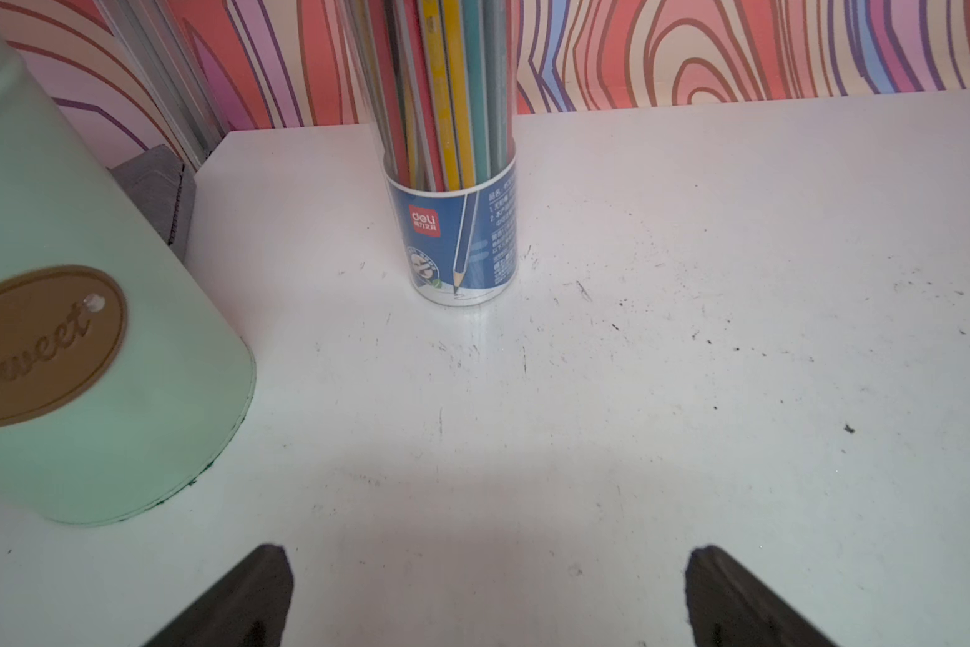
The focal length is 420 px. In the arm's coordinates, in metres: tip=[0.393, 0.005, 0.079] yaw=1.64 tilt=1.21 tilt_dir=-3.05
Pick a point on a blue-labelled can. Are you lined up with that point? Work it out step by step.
Blue-labelled can: at (456, 225)
Spot straight below the gripper: (498, 628)
Gap right in the picture ~ -0.013 m
Gap up in the picture ~ 0.136 m
Picture right, in the arm's axes = (cos(yaw), sin(yaw)) = (cos(1.64), sin(1.64)) = (-0.069, 0.998)
Picture up, in the arm's axes = (-sin(yaw), cos(yaw)) = (-0.998, -0.069)
Move = gap right * picture right + gap up * picture up = -0.013 * (-0.069, 0.998) + 0.136 * (-0.998, -0.069) = (-0.135, -0.022) m
Goal = tip + move = (0.393, 0.005) + (-0.135, -0.022) = (0.258, -0.017) m
Distance to move = sqrt((-0.135)**2 + (-0.022)**2) = 0.137 m
Lined up (within 0.02 m)? 0.137 >= 0.02, so no
